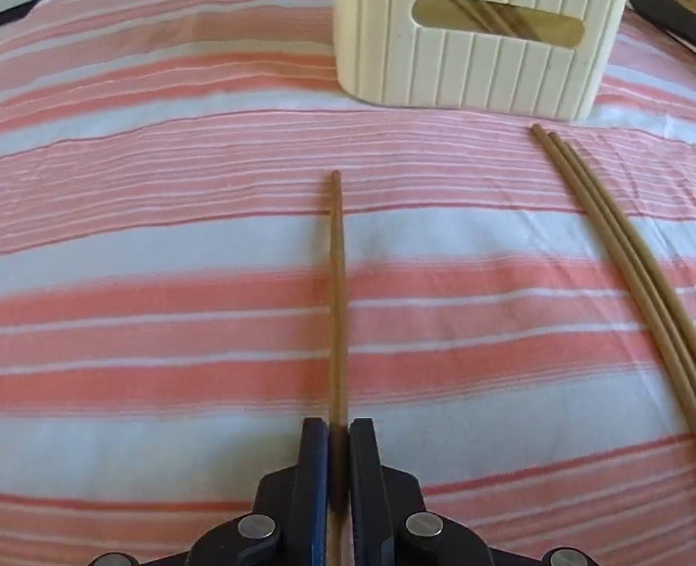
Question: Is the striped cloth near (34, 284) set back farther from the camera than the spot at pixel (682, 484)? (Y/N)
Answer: Y

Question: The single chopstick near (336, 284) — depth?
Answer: The single chopstick near (336, 284) sits about 15.7 centimeters away.

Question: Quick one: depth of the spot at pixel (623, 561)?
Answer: Somewhere near 9.8 centimeters.

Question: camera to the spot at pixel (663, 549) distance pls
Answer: About 9.8 centimeters from the camera.

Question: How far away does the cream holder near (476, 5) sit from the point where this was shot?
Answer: I'd say 19.6 centimeters.

